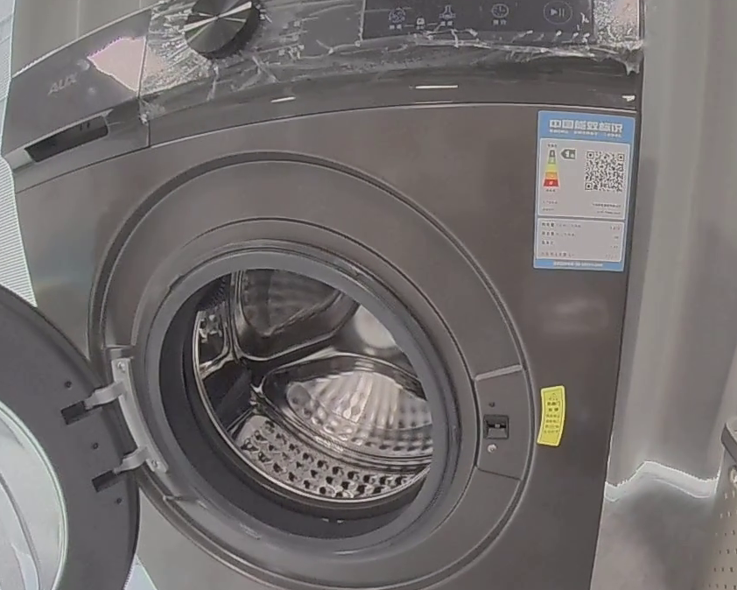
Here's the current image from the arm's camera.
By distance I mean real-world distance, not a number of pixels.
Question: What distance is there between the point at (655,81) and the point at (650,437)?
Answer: About 0.789 metres apart.

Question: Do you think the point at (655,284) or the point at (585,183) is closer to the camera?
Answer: It's the point at (585,183).

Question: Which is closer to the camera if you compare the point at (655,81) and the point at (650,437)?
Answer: That would be the point at (655,81).

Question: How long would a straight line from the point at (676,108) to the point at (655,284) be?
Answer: ~0.337 metres

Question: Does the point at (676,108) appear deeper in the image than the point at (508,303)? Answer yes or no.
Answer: yes

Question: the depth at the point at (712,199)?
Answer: 0.750 metres from the camera.

